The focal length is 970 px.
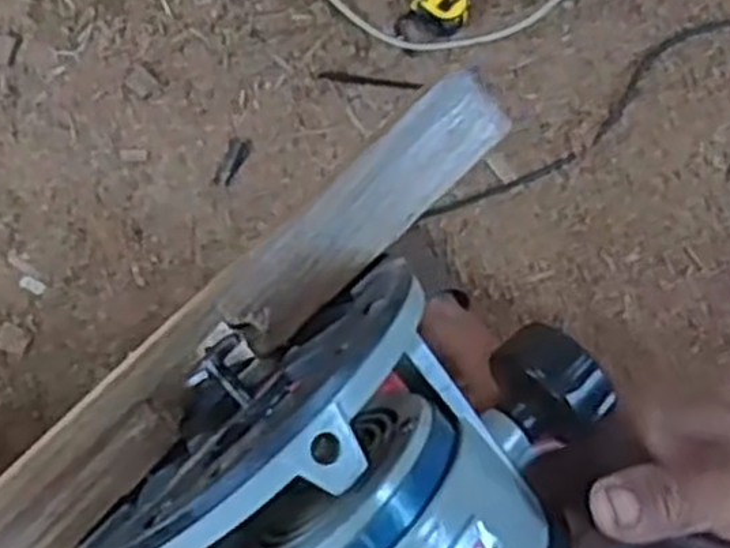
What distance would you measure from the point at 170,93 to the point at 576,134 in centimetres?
56.4

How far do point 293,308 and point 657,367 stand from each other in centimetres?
100.8

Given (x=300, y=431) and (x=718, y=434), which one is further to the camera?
(x=718, y=434)

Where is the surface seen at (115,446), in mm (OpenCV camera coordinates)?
(-91, 63, 356)

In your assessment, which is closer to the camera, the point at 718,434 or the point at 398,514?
the point at 398,514

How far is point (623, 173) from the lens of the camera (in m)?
1.300

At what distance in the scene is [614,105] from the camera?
1325 millimetres

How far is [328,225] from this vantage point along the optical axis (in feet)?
1.241

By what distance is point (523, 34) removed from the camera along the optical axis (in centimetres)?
136.1

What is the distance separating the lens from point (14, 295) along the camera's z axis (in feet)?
4.353

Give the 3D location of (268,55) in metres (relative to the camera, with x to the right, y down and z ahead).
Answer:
(-0.135, -0.308, 1.357)

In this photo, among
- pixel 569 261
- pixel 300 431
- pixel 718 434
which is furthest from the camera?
pixel 569 261

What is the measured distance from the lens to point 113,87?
1.361 metres

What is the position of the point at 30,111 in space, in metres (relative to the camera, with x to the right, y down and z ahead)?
(-0.475, -0.231, 1.364)

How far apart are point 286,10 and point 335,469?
1.153 metres

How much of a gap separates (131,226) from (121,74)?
222 mm

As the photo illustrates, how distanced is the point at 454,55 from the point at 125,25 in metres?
0.469

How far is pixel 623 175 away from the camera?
1301 millimetres

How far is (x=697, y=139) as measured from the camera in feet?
4.287

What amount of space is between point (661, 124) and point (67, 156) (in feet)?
2.677

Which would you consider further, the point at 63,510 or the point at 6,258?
the point at 6,258

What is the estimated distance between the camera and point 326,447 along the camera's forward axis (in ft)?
1.003

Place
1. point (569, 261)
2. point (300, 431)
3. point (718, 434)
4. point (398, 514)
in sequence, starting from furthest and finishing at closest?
point (569, 261) > point (718, 434) > point (398, 514) > point (300, 431)
